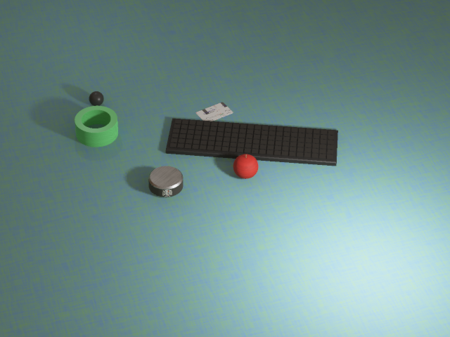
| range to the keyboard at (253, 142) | 3.07 m |
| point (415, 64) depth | 3.35 m |
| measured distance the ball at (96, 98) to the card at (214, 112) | 0.31 m |
